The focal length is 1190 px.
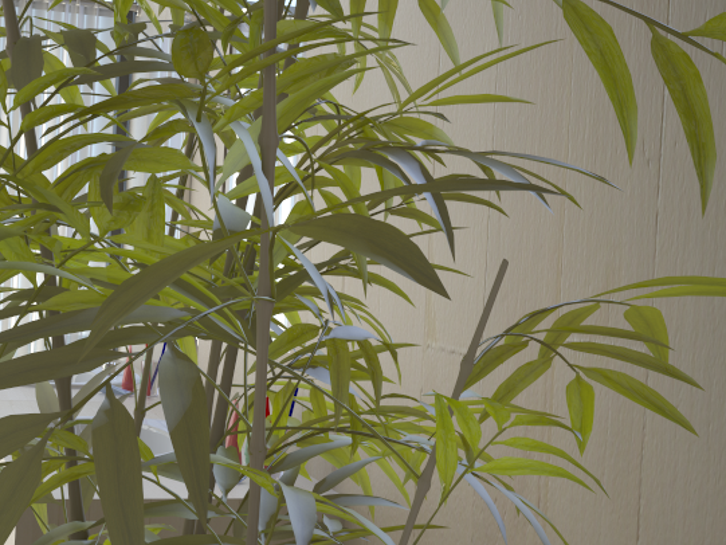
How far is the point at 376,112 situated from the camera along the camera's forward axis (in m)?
1.92

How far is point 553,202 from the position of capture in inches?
53.7

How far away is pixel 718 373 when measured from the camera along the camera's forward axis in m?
1.07

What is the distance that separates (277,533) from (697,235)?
511 millimetres

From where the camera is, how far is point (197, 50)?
1.64 feet

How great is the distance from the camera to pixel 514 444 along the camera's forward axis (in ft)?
2.01

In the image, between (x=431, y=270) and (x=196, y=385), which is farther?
(x=196, y=385)

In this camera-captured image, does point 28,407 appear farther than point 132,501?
Yes

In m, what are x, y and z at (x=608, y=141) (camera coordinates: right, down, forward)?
(0.26, -0.14, 1.26)

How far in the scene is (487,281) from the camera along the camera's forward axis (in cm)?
151

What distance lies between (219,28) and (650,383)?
620mm

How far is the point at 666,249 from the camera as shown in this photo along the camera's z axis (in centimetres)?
116

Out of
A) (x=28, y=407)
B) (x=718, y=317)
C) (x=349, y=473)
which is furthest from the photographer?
(x=28, y=407)

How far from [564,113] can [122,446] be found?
3.24 ft

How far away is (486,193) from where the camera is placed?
1.53m

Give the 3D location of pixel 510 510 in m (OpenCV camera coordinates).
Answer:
(0.17, 0.28, 1.42)

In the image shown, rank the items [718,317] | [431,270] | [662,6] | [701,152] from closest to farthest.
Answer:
[431,270], [701,152], [718,317], [662,6]

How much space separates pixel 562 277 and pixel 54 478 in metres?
0.75

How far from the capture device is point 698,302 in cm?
111

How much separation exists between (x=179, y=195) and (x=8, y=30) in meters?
0.25

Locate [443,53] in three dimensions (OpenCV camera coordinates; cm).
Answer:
(11, -31, 168)

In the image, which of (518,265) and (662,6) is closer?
(662,6)

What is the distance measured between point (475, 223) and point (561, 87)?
253mm
